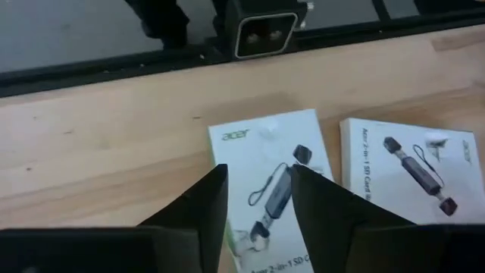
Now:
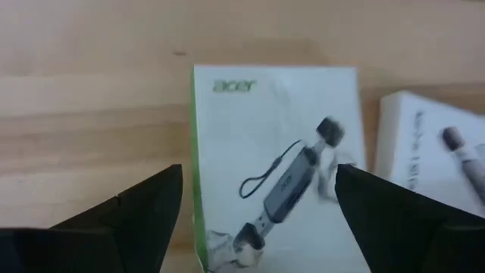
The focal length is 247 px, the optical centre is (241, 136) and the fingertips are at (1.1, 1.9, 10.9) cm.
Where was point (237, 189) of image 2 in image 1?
[246, 200]
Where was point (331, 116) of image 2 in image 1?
[301, 144]
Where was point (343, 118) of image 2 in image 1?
[310, 143]
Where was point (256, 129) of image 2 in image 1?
[253, 160]
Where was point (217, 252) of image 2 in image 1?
[240, 243]
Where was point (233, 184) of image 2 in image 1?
[244, 197]
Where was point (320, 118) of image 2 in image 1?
[294, 146]
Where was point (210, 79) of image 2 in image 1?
[219, 133]
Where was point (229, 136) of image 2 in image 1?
[236, 167]
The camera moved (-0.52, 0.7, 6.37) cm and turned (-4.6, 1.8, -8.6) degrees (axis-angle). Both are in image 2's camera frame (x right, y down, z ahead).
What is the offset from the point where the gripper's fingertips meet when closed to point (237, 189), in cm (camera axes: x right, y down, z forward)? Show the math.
In image 1: (246, 200)
Lens distortion: small
With the camera's turn undone = (246, 200) rotated by (4.6, -1.8, 8.6) degrees = (230, 179)
Shift in y = 179 − 189 = -10 px
Pixels from centre = 179 − 136 = 43 px
Depth = (focal length × move down − pixels from centre × move ahead) ÷ shift = (247 × 0.7 − 43 × 6.37) ÷ (-10) = (172.9 − 273.91) ÷ (-10) = -101.01 ÷ (-10) = 10.1 cm
Right of the camera = (x − centre x) × depth ÷ focal length = (237 − 241) × 10.1 ÷ 247 = -0.2 cm
Down from the camera = (y − centre y) × depth ÷ focal length = (189 − 136) × 10.1 ÷ 247 = 2.2 cm
From the fingertips = (right, down, depth) − fingertips = (-0.2, 2.2, 10.1) − (1.1, 1.9, 10.9) = (-1.3, 0.3, -0.8) cm
Between the fingers? yes
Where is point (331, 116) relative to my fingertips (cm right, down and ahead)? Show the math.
In image 1: (301, 144)
Lens distortion: small
With the camera's turn undone = (301, 144) rotated by (4.6, -1.8, 8.6) degrees = (292, 132)
Shift in x = 292 − 331 = -39 px
Pixels from centre = 292 − 241 = 51 px
Depth = (focal length × move right − pixels from centre × move ahead) ÷ shift = (247 × (-0.52) − 51 × 6.37) ÷ (-39) = (-128.44 − 324.87) ÷ (-39) = -453.31 ÷ (-39) = 11.6 cm
Right of the camera = (x − centre x) × depth ÷ focal length = (331 − 241) × 11.6 ÷ 247 = 4.2 cm
Down from the camera = (y − centre y) × depth ÷ focal length = (116 − 136) × 11.6 ÷ 247 = -0.9 cm
From the fingertips = (right, down, depth) − fingertips = (4.2, -0.9, 11.6) − (1.1, 1.9, 10.9) = (3.1, -2.8, 0.7) cm
Between the fingers? no
